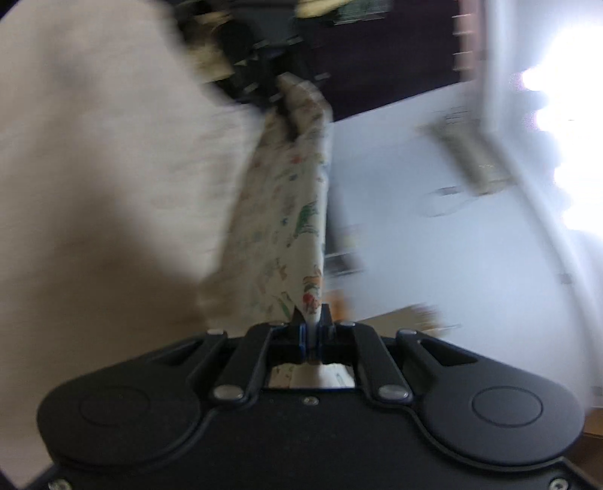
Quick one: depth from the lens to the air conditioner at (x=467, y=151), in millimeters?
2467 mm.
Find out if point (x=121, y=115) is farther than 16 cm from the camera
Yep.
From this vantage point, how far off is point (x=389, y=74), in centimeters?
190.1 cm.
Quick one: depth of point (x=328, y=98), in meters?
2.069 m.
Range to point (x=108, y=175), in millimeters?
274 mm.
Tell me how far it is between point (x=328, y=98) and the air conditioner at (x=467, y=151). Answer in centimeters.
155.0 cm.
